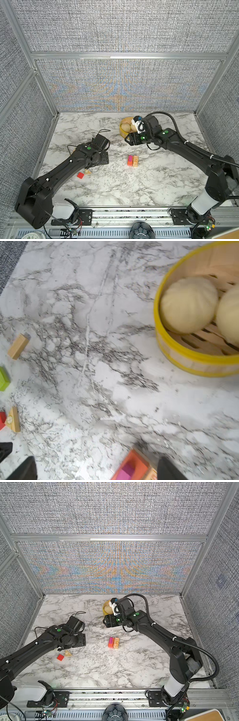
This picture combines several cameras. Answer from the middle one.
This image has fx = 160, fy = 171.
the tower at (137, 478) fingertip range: 0.162 m.
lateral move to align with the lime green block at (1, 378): Left by 0.239 m.
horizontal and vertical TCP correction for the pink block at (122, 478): Right by 0.035 m and down by 0.123 m.
